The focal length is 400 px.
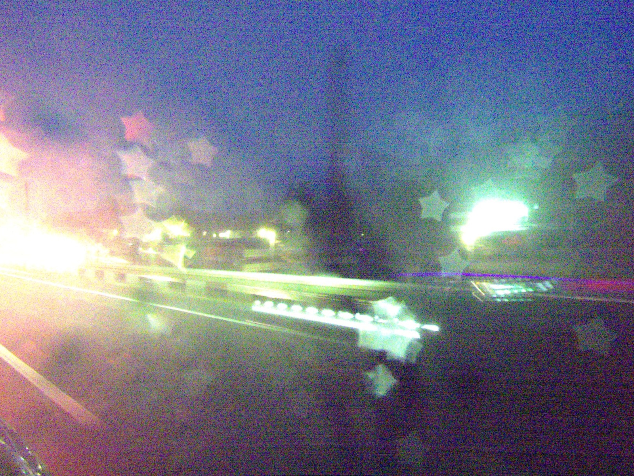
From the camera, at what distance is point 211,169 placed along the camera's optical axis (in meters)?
3.14

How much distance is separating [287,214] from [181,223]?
40.2 ft

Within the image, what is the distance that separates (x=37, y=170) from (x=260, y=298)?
25845 mm

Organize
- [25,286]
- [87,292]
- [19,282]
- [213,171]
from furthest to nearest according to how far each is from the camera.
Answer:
[19,282], [25,286], [87,292], [213,171]

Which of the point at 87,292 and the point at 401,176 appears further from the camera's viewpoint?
the point at 401,176

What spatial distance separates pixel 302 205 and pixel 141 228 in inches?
1000

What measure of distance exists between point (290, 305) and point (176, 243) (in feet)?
84.4

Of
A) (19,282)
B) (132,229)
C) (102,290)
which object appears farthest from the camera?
(132,229)

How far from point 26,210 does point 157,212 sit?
31465mm

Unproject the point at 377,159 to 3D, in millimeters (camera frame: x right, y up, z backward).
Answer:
(2545, 3175, -16455)

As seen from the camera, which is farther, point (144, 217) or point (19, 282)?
point (144, 217)

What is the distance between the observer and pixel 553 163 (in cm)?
3199

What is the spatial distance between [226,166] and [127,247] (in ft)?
203

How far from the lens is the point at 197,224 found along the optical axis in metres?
47.2

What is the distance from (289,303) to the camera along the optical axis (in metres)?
26.9

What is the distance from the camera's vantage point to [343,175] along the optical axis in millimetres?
14349

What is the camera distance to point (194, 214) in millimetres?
46163

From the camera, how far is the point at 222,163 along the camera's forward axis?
108 inches

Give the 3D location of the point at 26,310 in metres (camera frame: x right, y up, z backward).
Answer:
(-6.77, -1.64, -9.28)

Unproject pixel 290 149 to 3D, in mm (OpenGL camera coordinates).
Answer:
(-138, 447, -2059)

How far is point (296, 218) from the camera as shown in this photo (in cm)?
4950

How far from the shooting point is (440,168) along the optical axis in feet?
85.5

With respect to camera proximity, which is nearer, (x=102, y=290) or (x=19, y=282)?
(x=102, y=290)
